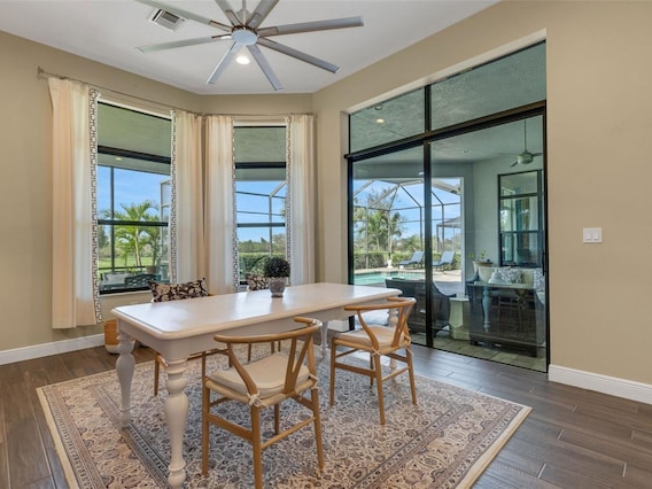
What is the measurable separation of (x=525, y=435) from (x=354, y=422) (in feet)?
3.32

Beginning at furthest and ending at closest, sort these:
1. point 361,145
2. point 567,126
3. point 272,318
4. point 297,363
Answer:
1. point 361,145
2. point 567,126
3. point 272,318
4. point 297,363

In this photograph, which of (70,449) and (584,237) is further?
(584,237)

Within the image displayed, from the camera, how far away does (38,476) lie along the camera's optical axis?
172 centimetres

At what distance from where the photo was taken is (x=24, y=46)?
356cm

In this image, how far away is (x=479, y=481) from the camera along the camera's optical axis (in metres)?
1.66

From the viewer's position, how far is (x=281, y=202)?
5.14 meters

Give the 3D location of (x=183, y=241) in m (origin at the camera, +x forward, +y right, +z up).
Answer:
(4.51, -1.87, 0.04)

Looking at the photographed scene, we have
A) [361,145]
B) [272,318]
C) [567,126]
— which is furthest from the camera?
[361,145]

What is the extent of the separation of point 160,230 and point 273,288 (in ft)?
9.31

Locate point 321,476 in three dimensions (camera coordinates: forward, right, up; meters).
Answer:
(1.70, -0.02, -1.14)

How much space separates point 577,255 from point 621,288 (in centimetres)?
36

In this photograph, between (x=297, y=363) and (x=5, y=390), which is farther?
(x=5, y=390)

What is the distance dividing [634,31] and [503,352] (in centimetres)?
277

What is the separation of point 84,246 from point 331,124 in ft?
11.0

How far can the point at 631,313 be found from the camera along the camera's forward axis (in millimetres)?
2487

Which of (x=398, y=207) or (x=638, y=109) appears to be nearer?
(x=638, y=109)

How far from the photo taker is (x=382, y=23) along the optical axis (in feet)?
11.3

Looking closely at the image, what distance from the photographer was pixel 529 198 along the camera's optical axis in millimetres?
3156

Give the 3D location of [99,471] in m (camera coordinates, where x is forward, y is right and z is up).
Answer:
(1.76, -1.16, -1.16)

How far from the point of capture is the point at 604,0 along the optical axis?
101 inches

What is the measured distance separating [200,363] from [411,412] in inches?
84.1

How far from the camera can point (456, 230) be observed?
3.70 meters
